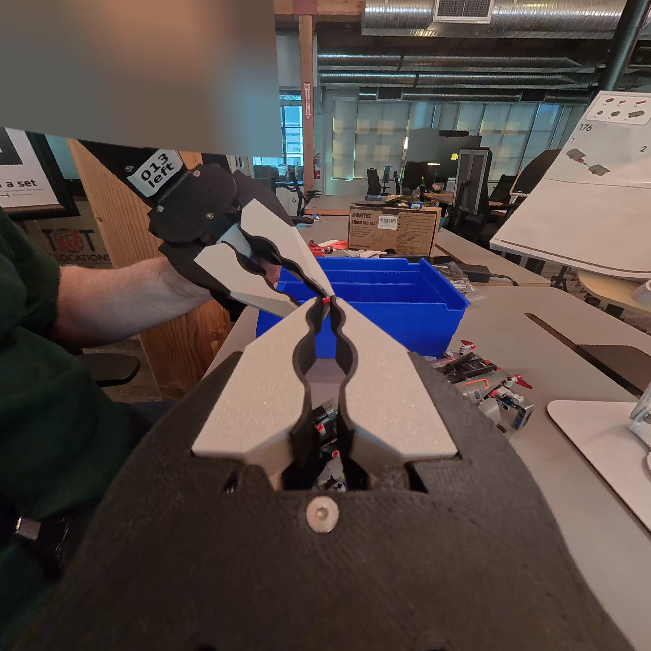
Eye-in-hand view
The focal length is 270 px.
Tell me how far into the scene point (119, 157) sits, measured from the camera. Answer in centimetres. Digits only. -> 16.5
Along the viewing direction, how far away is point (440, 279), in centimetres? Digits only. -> 44.8
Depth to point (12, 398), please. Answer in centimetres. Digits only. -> 19.0
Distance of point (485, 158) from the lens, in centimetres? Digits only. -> 134.2
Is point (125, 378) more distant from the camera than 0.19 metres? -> yep
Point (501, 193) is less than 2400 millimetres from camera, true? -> nope
